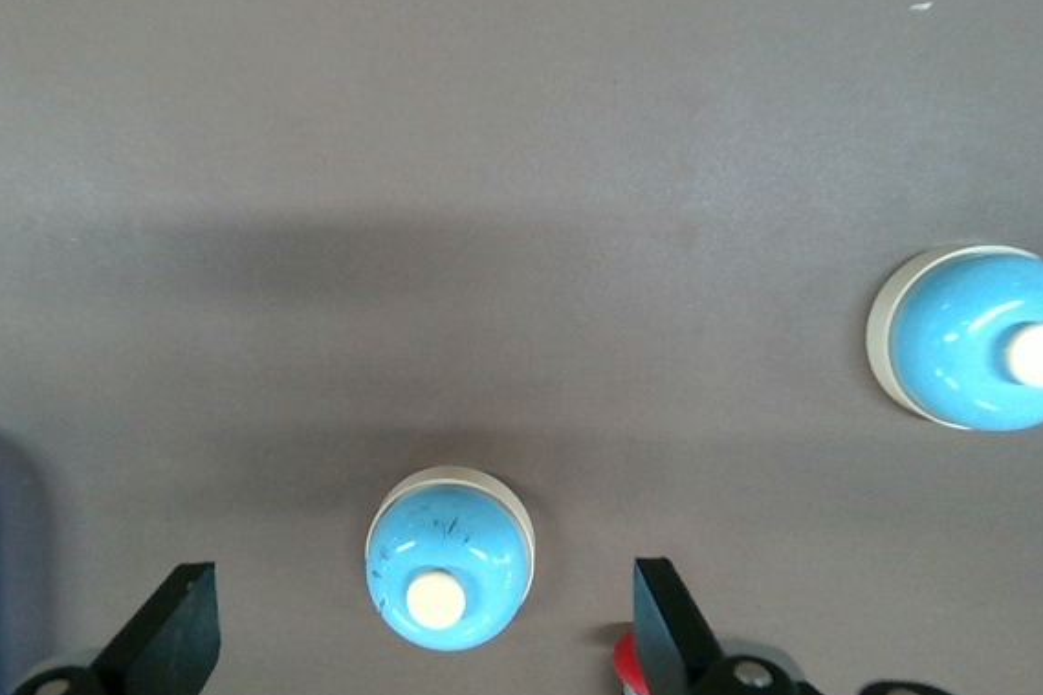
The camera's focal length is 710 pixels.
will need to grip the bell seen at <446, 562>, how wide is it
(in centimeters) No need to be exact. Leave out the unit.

6

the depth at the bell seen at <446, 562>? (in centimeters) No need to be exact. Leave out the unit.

24

